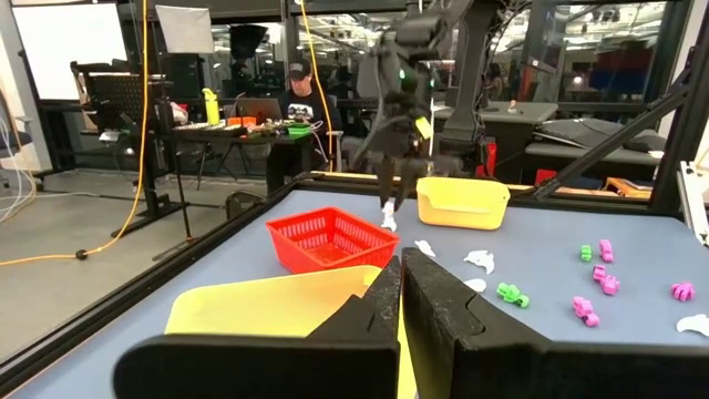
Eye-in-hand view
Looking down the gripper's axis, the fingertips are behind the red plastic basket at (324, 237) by 39.4 cm.
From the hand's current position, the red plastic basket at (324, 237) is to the left.
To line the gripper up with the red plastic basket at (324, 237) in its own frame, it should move 6.2 cm left and 17.8 cm down.
